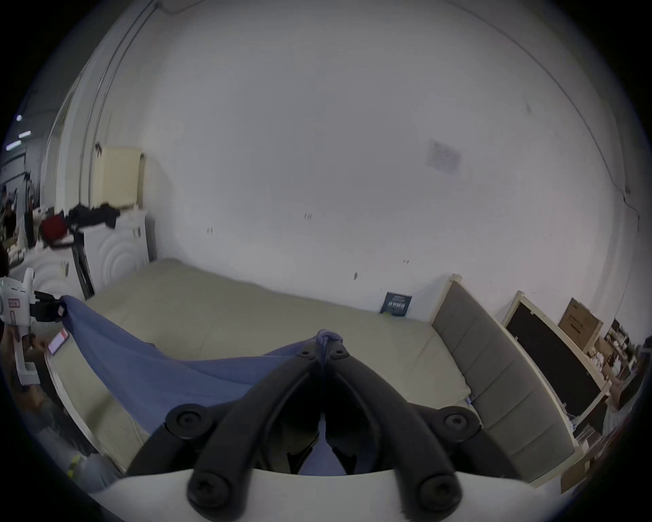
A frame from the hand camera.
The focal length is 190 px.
**Question:** Of point (392, 219) and point (210, 260), which sits deeper in the scene?
**Answer:** point (210, 260)

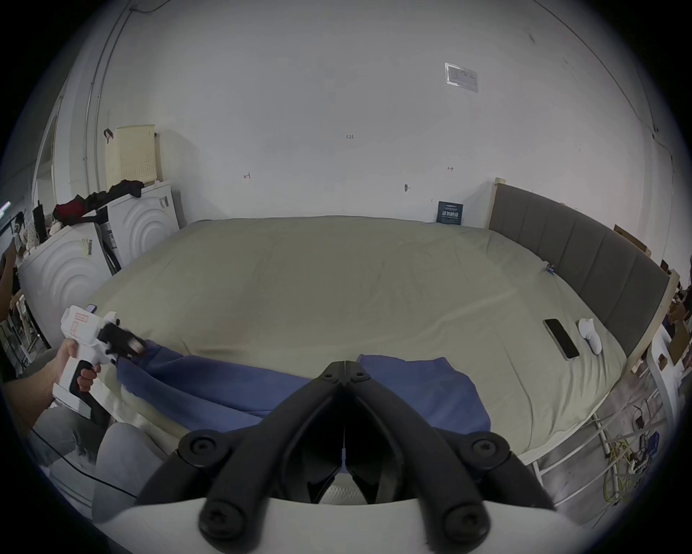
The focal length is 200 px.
**Question:** Of point (279, 196) and point (314, 350), which sits deeper in the scene?
**Answer:** point (279, 196)

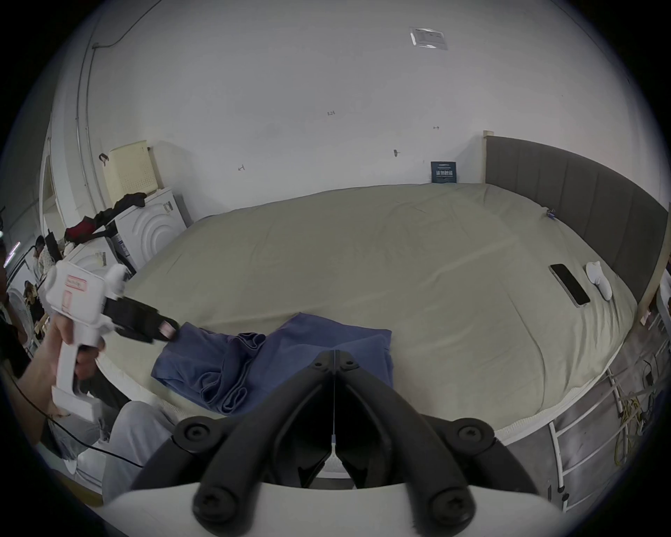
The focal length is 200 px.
**Question:** Of point (426, 280) and point (419, 170), which sits deeper in the scene?
**Answer:** point (419, 170)

